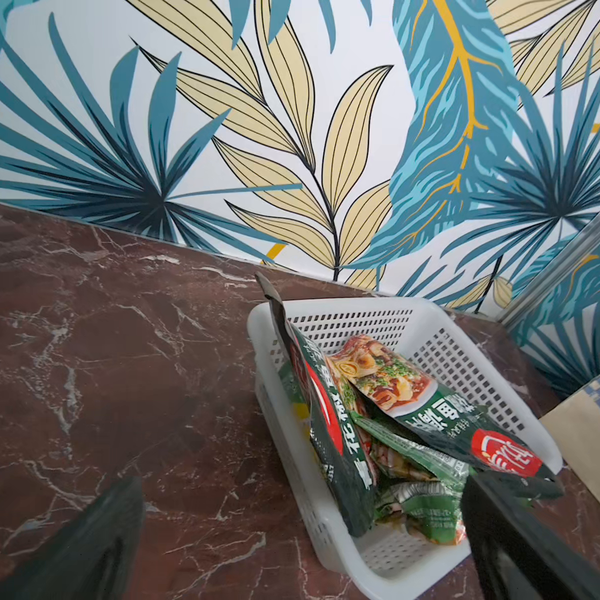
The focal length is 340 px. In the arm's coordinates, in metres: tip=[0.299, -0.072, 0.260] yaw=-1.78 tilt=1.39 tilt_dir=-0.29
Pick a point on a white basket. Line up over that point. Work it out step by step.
White basket: pixel (393, 565)
Where the gripper would land: below the image
Error right in the image ≈ 0.157 m
Error up in the image ≈ 0.042 m
Image right, in the arm's axes = (cos(yaw), sin(yaw)) = (cos(-1.78), sin(-1.78)) = (-0.208, -0.978)
Image up, in the arm's axes = (-sin(yaw), cos(yaw)) = (0.978, -0.208)
Move = error right * image right + error up * image up = 0.157 * (-0.208, -0.978) + 0.042 * (0.978, -0.208) = (0.008, -0.162) m
Target = tip + move = (0.299, -0.072) + (0.008, -0.162) = (0.307, -0.234) m
Distance to move = sqrt(0.008^2 + (-0.162)^2) = 0.162 m
Already lined up (within 0.02 m)? 0.162 >= 0.02, so no
